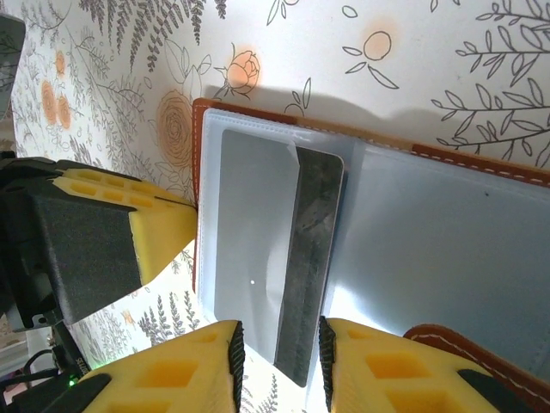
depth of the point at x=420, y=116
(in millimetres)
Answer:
It's roughly 93 millimetres from the lens.
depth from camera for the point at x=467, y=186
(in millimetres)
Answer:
Roughly 83 millimetres.
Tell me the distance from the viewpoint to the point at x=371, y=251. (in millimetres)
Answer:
About 103 millimetres.
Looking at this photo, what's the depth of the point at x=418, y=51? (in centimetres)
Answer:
Maybe 9.0 centimetres.
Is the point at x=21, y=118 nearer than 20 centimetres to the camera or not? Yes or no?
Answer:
No
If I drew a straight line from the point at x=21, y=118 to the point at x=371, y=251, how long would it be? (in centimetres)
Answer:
Approximately 45.3 centimetres.
